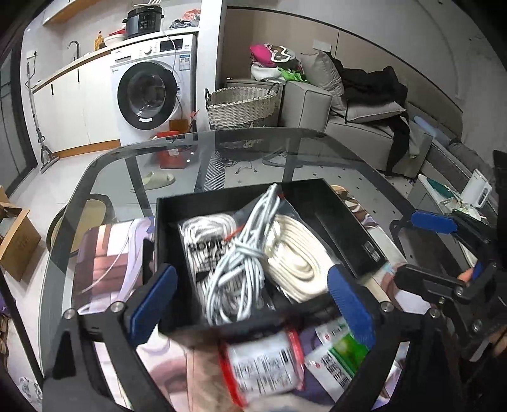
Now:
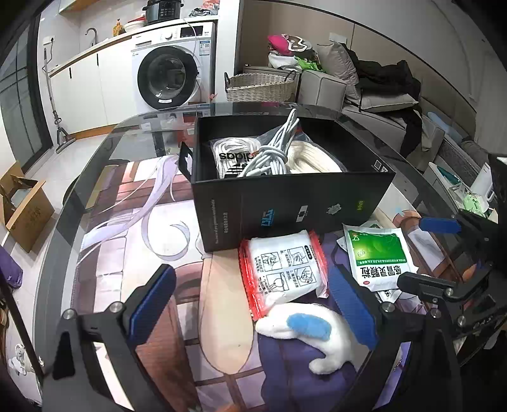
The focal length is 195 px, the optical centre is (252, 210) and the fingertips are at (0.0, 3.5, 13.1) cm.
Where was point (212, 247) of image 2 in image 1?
[193, 343]
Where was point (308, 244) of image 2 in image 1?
[284, 347]
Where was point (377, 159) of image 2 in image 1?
[368, 240]
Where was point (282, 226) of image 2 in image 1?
[259, 329]
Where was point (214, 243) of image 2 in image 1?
[194, 341]
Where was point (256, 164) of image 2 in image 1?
[229, 265]
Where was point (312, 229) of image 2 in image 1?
[291, 322]
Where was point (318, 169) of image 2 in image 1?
[301, 254]
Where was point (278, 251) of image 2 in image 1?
[255, 358]
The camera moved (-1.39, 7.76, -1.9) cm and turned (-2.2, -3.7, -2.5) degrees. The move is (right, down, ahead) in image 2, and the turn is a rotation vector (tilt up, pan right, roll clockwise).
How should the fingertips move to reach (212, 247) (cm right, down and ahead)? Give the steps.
Match in image 1: (193, 343)
Lens distortion: too large to triangulate
Estimated depth ~ 15.6 cm
Right of the camera = (x - centre x) * depth / focal length = (212 - 252) * 15.6 / 195 = -3.2 cm
Down from the camera = (y - centre y) * depth / focal length = (247 - 210) * 15.6 / 195 = 3.0 cm
Offset = (right, down, depth) - fingertips = (-3.2, 3.0, 15.6) - (0.0, 3.5, 13.1) = (-3.2, -0.5, 2.5) cm
If I closed now, would that point be between the fingertips? no
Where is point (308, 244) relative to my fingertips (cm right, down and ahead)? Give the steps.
Match in image 1: (284, 347)
Lens distortion: too large to triangulate
Estimated depth ~ 14.4 cm
Right of the camera ~ 4.3 cm
Down from the camera ~ 2.6 cm
Offset = (right, down, depth) - fingertips = (4.3, 2.6, 14.4) - (0.0, 3.5, 13.1) = (4.3, -0.9, 1.3) cm
If I closed now, would that point be between the fingertips? maybe
